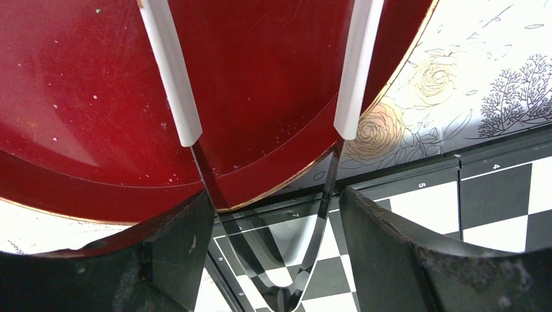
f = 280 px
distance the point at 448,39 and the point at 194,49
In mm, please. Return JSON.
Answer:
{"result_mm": 124}
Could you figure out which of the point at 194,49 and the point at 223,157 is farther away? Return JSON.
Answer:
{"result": "point at 223,157"}
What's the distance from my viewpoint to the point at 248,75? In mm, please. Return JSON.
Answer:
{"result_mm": 143}
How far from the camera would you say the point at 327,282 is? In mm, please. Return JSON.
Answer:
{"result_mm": 188}
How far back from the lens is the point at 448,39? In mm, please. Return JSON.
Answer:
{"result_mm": 136}
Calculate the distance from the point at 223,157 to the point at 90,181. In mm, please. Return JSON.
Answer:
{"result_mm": 87}
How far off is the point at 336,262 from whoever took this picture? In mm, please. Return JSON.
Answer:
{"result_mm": 179}
